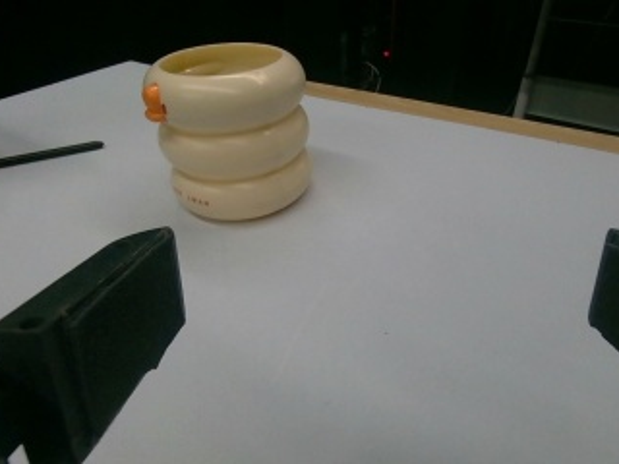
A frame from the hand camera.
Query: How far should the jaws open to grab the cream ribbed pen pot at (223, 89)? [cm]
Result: 9.4cm
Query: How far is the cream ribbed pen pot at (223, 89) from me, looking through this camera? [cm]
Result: Maybe 23.3cm.
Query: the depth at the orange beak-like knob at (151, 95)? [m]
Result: Close to 0.240m.
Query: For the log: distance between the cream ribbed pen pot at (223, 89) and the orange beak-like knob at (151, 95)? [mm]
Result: Looks like 44mm.
